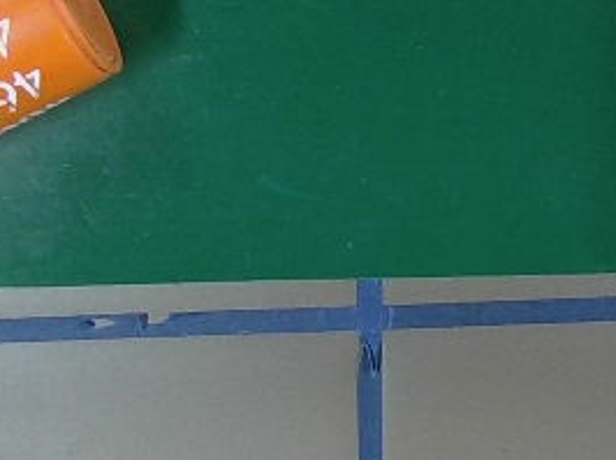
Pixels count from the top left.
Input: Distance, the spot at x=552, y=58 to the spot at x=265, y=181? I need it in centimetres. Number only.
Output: 9.7
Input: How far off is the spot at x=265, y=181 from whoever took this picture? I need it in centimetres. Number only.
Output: 34.4
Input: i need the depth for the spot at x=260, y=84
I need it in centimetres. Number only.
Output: 33.8
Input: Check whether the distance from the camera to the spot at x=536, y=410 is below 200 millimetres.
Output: no
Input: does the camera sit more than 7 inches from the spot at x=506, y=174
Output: yes
